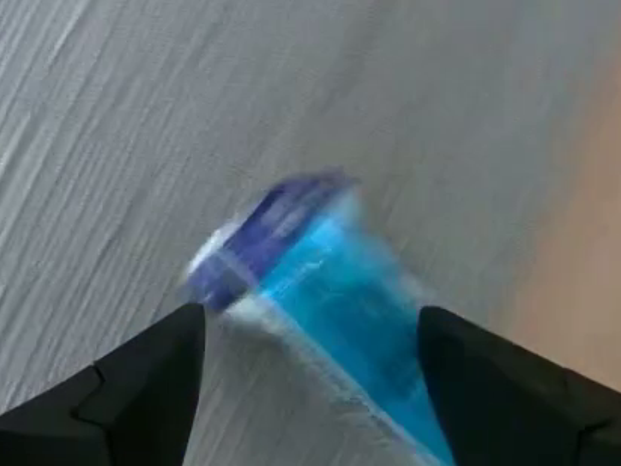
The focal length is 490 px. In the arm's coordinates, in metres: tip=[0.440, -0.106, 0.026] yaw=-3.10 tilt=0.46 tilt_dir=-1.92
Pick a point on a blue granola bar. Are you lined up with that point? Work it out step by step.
Blue granola bar: pixel (324, 311)
Where the gripper would land: (319, 332)
Error right in the picture ≈ 0.001 m
Error up in the picture ≈ 0.005 m
Picture right, in the arm's axes = (cos(yaw), sin(yaw)) = (cos(-3.10), sin(-3.10)) = (-0.999, -0.042)
Picture up, in the arm's axes = (-sin(yaw), cos(yaw)) = (0.042, -0.999)
Move = error right × picture right + error up × picture up = 0.001 × (-0.999, -0.042) + 0.005 × (0.042, -0.999) = (-0.001, -0.005) m
Target = tip + move = (0.440, -0.106) + (-0.001, -0.005) = (0.439, -0.111) m
Distance to move = √((-0.001)² + (-0.005)²) = 0.005 m
Lined up (within 0.02 m)? 0.005 < 0.02, so yes
